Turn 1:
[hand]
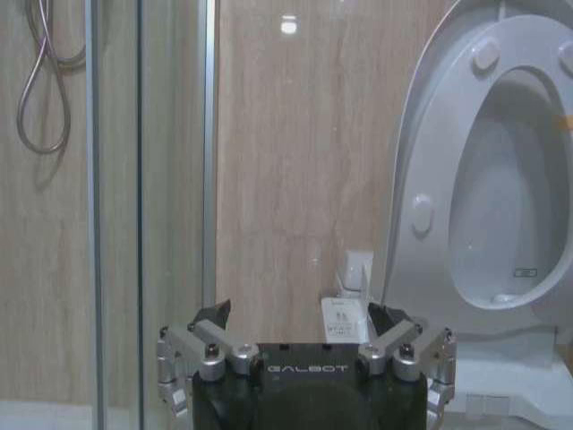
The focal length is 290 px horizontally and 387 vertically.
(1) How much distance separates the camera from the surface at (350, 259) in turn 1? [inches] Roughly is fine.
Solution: 29
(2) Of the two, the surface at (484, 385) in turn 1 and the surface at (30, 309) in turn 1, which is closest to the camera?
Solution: surface at (484, 385) in turn 1
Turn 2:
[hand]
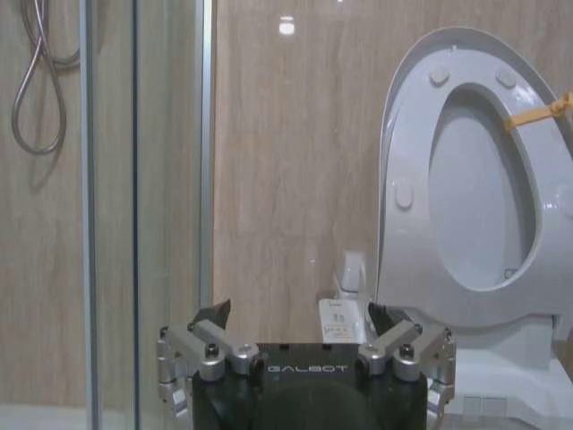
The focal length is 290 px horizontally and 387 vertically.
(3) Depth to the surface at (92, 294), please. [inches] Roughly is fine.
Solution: 15
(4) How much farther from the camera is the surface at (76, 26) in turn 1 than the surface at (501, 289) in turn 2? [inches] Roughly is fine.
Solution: 11
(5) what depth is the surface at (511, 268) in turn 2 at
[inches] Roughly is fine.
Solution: 24
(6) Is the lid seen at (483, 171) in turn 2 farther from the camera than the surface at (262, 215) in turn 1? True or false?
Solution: false
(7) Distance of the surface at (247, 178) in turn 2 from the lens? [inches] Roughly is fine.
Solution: 34
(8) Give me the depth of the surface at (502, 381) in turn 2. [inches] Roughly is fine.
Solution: 20
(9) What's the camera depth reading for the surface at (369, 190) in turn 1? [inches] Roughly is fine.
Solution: 34
